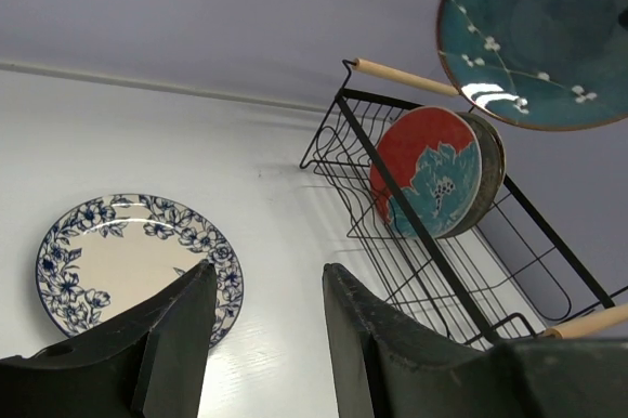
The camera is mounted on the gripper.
[request] How far is it, along the gripper's heading, from the fingertips to the floral plate at column 119, row 247 (m)? Digits only.
[reply] 0.193
[request] Does reaching the floral plate at column 119, row 247 mean moving the hand left or right?
[reply] left
[request] can u tell if the dark teal plate at column 533, row 28 is left or right of gripper
[reply] right
[request] Along the direction of approach, how far does the dark teal plate at column 533, row 28 lie ahead of the tips (m)? Digits only.
[reply] 0.293
